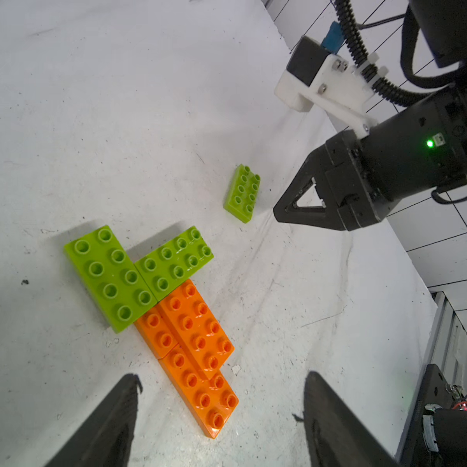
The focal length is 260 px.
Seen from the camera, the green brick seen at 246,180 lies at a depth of 11.6in.
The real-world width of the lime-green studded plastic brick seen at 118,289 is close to 1.3in.
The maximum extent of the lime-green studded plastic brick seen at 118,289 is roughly 2.4in.
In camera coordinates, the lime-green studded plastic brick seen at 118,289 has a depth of 6.8in.
